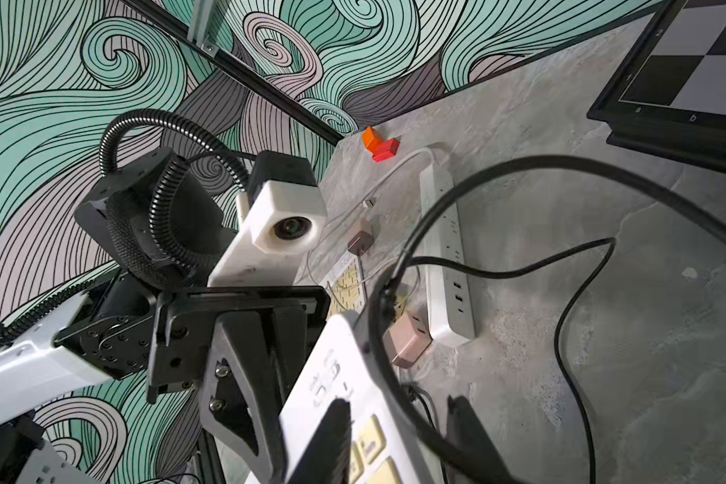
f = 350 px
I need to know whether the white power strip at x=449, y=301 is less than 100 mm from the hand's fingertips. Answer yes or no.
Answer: no
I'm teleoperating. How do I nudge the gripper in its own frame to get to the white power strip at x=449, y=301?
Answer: right by 56 mm, down by 136 mm and forward by 213 mm
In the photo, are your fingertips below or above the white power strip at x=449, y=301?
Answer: below
